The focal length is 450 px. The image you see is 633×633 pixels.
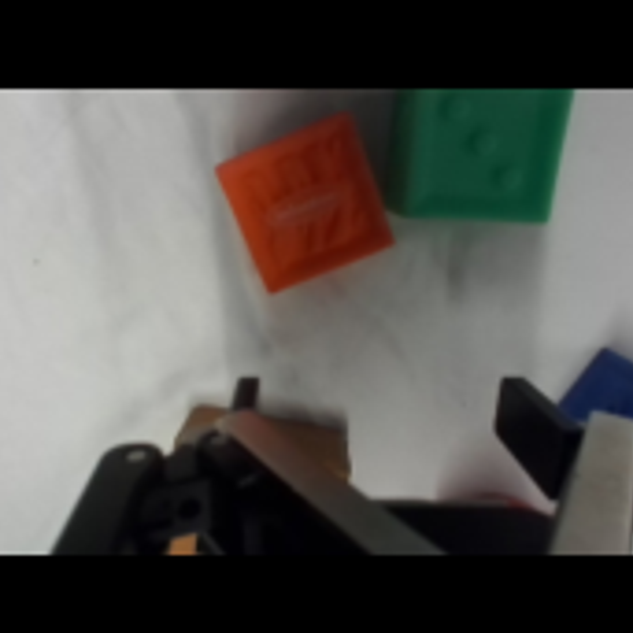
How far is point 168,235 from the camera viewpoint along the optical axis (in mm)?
225

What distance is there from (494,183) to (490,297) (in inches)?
3.06

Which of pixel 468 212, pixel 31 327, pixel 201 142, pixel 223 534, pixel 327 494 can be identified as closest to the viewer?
pixel 327 494

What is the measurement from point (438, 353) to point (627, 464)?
146 mm

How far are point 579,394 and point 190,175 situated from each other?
226 millimetres

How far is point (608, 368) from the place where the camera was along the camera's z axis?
0.23m

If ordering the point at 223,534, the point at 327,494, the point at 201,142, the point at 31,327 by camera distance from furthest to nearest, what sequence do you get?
the point at 31,327 → the point at 201,142 → the point at 223,534 → the point at 327,494

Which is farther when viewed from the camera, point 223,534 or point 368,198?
point 368,198

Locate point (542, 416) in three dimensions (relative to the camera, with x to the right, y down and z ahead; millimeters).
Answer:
(61, 27, 124)

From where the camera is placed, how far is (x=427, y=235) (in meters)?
0.23

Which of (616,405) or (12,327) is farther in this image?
(12,327)

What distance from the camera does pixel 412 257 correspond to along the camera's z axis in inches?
8.97

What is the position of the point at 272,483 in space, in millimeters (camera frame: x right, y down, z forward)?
(-9, 34, 90)

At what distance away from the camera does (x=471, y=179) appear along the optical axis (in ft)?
0.56

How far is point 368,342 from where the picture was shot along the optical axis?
23.9 centimetres

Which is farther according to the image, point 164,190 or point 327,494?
point 164,190

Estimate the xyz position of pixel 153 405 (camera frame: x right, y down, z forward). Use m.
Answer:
(-0.093, 0.051, 0.250)

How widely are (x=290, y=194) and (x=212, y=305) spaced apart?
0.08 metres

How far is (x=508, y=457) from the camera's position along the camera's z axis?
0.843 ft

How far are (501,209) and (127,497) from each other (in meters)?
0.16

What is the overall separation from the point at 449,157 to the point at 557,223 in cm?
8.8

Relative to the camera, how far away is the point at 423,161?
16.8cm

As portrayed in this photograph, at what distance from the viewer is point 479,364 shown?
0.24 meters
